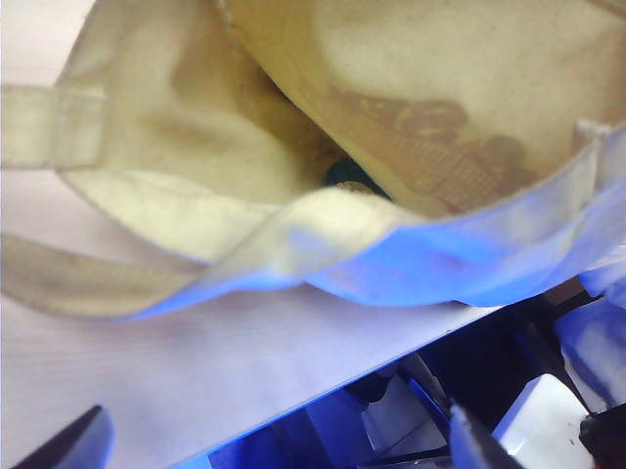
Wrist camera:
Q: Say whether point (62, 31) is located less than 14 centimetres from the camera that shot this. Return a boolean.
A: false
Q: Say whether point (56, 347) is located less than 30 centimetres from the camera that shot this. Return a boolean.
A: true
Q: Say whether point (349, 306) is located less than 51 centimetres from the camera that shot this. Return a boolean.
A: true
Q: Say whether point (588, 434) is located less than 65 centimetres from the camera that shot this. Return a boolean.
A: true
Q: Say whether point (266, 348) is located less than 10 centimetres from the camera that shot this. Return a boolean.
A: false
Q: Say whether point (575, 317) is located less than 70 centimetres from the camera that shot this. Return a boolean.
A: false
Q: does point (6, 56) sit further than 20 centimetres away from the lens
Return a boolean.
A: true
